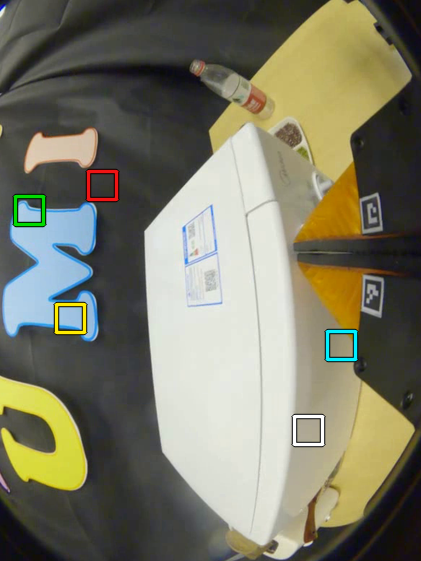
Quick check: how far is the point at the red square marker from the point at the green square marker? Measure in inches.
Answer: 9.9 inches
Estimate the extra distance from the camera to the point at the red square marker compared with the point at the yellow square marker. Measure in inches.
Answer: 4.2 inches
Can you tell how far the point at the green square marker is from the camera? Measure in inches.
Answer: 15.9 inches
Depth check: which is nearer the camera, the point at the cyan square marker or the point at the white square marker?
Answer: The point at the white square marker
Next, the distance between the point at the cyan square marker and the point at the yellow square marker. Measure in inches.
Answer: 22.0 inches
